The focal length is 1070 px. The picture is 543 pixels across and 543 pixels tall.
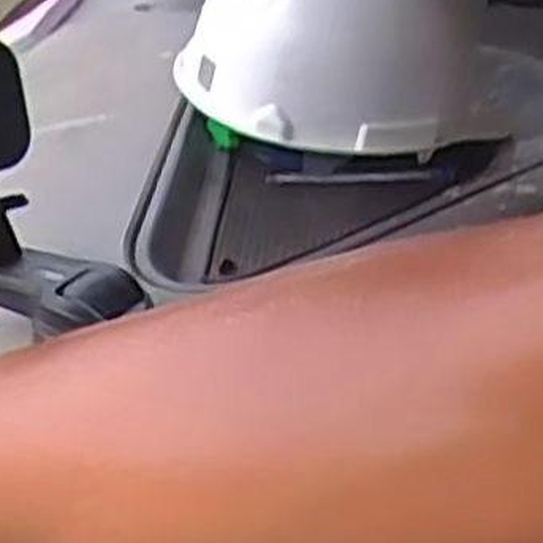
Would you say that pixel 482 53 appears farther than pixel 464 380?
Yes

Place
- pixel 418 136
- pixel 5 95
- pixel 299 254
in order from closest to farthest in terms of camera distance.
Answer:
1. pixel 5 95
2. pixel 299 254
3. pixel 418 136

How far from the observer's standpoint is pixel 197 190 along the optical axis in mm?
746

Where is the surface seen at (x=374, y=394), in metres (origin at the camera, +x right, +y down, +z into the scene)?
(0.023, 0.028, 0.239)

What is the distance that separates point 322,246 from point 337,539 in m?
0.51

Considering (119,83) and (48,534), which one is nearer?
(48,534)

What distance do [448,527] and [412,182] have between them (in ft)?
2.02

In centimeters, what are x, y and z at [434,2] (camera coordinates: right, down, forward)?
(13.2, -21.7, 90.1)

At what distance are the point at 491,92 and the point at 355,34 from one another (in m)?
0.21

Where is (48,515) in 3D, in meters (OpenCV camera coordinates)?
(-0.057, 0.062, 0.266)

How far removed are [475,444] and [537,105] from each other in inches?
30.62

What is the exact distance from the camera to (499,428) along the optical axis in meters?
0.22

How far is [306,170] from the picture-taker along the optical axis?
808mm

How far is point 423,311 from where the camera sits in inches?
9.65

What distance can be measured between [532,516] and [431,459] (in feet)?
0.08

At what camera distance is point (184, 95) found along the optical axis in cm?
84.7

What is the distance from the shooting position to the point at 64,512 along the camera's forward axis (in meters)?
0.26

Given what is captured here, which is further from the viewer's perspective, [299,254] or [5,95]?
[299,254]

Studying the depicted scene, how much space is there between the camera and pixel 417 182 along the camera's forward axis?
0.82 meters

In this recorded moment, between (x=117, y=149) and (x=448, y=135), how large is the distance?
0.25 m

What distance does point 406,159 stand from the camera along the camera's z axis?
2.669 ft

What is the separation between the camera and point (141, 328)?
27.7 cm

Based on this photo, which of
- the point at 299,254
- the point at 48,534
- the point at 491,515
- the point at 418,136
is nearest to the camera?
the point at 491,515
